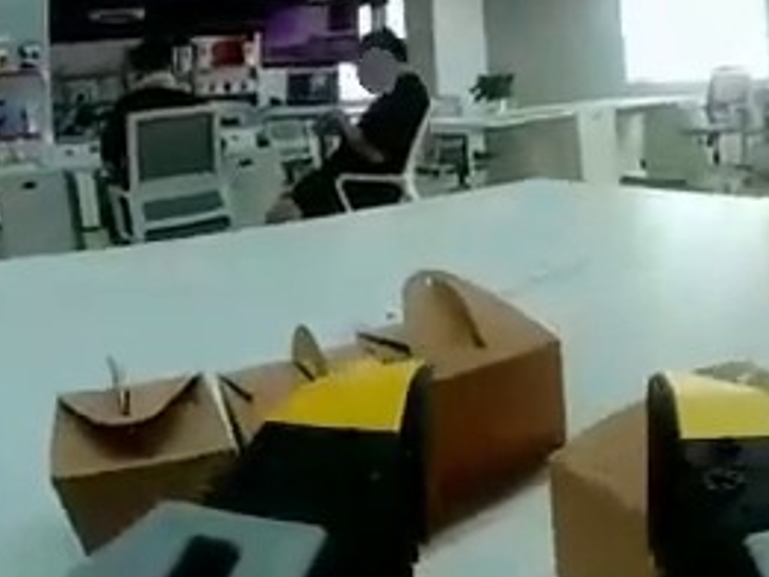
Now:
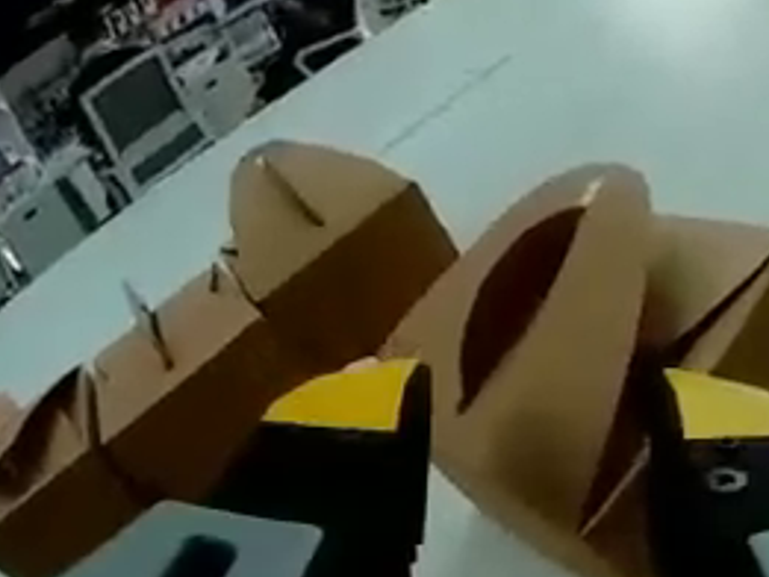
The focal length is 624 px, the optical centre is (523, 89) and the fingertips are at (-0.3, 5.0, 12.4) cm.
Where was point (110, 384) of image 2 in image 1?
[253, 402]
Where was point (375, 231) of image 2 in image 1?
[516, 368]
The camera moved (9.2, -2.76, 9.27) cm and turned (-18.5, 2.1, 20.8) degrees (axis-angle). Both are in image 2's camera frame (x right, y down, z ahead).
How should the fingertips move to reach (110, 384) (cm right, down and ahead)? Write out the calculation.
Same point in image 1: (253, 402)
Lens distortion: too large to triangulate
Estimated depth ≈ 21.3 cm
Right of the camera ≈ -18.7 cm
Down from the camera ≈ 13.4 cm
Offset = (right, down, depth) - fingertips = (-18.7, 13.4, 21.3) - (-0.3, 5.0, 12.4) = (-18.4, 8.4, 8.9) cm
Is that point where the fingertips would close? no
